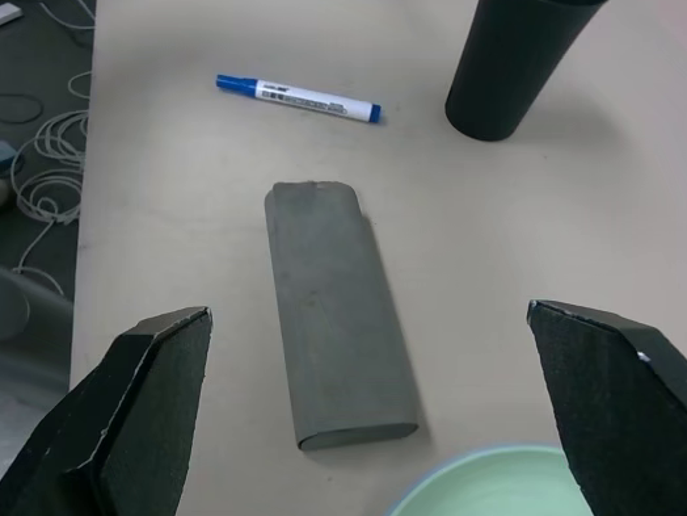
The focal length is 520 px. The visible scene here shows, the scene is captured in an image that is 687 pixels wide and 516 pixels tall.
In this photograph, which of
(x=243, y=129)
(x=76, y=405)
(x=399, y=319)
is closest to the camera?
(x=76, y=405)

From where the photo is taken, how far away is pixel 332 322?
10.07 inches

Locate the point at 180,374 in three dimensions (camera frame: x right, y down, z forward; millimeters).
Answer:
(-27, 20, 85)

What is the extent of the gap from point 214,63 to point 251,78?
0.030m

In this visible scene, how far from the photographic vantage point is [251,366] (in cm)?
24.2

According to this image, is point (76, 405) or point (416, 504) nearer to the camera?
point (76, 405)

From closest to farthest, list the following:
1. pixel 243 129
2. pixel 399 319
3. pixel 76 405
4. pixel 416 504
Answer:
pixel 76 405, pixel 416 504, pixel 399 319, pixel 243 129

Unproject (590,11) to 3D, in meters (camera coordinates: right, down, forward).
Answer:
(0.132, -0.132, 0.287)

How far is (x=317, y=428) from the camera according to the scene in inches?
8.60

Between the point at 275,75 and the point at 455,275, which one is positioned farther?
the point at 275,75

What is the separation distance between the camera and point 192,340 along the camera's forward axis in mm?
93

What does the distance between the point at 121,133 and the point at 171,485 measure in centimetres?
28.6

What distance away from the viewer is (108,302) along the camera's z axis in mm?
249

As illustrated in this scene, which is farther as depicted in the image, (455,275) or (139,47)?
(139,47)

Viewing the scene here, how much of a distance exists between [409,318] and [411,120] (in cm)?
16.0

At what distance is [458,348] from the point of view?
10.50 inches

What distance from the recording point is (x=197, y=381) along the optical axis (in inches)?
3.80

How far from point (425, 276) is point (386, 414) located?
89 millimetres

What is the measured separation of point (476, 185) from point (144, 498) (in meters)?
0.304

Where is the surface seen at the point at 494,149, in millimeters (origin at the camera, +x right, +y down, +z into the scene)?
(103, -74, 363)

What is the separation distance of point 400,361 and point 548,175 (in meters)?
0.185

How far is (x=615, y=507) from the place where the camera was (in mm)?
78

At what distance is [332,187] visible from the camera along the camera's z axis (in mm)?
294
